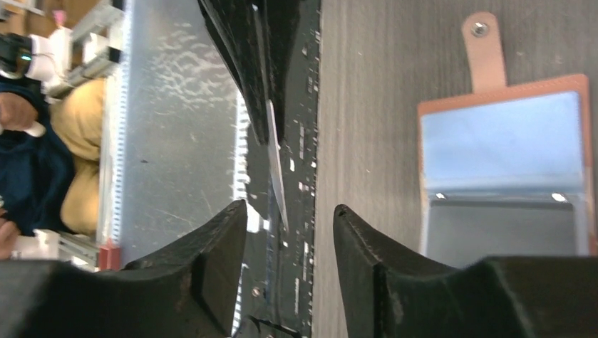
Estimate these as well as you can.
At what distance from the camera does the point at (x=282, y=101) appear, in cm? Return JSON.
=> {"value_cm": 14.4}
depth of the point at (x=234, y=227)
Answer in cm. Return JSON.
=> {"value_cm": 11.8}
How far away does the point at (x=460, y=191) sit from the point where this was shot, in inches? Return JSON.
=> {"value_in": 9.1}
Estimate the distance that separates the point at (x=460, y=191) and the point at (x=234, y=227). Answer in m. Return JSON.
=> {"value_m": 0.184}
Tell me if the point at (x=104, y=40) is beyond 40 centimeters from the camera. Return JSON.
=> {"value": true}
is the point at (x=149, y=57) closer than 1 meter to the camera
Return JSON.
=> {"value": true}
